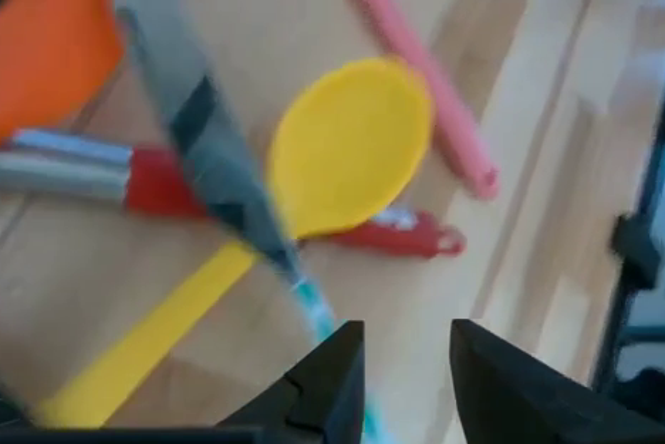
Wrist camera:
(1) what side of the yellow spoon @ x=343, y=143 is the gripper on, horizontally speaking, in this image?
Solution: right
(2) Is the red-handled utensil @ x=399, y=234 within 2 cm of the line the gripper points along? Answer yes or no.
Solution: Yes
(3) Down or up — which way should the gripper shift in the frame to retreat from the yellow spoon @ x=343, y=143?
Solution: down
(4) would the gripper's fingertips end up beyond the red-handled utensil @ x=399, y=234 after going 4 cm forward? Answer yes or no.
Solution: No
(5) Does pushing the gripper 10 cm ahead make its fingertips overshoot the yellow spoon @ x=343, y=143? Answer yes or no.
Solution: Yes
